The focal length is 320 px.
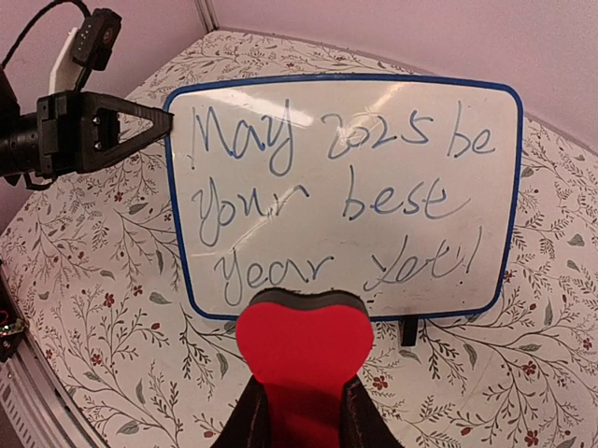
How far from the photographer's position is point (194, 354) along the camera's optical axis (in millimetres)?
301

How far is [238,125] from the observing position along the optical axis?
23.1cm

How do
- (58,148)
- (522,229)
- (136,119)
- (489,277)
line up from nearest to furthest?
1. (58,148)
2. (489,277)
3. (522,229)
4. (136,119)

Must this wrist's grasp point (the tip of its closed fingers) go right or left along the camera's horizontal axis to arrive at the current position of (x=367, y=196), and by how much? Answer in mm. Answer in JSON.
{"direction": "right", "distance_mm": 50}

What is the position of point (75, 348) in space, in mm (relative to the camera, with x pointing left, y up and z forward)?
(284, -160, 311)

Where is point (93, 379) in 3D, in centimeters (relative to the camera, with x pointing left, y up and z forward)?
(24.4, -18.6, 29.0)

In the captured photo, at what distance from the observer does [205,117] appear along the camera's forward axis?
0.757 ft

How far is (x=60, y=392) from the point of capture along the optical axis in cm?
28.2

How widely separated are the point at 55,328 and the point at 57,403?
10.3 cm

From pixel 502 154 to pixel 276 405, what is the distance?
9.70 inches

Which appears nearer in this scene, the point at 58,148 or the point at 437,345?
the point at 58,148

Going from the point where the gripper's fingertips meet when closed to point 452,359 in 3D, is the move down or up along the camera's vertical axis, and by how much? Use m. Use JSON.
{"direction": "down", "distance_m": 0.082}

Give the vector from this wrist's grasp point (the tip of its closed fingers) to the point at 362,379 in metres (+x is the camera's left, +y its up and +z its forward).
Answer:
(-0.057, -0.096, 0.179)

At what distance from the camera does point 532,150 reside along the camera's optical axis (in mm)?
381

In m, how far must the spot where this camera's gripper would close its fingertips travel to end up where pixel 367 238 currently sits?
0.172

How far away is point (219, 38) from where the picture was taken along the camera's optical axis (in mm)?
643

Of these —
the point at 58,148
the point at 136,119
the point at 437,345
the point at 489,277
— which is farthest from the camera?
the point at 136,119

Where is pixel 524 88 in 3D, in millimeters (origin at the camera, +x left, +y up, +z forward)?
(-372, 222, 406)

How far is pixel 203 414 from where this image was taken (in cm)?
26.7

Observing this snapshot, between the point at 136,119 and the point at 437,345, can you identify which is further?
the point at 136,119

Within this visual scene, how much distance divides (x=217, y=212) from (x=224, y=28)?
2.190 ft

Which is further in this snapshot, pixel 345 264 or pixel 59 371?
pixel 59 371

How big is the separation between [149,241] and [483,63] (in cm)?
57.7

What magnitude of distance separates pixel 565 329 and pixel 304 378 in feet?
1.152

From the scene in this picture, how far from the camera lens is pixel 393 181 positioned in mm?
237

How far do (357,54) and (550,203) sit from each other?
0.419 metres

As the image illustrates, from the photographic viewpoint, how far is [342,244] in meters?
0.255
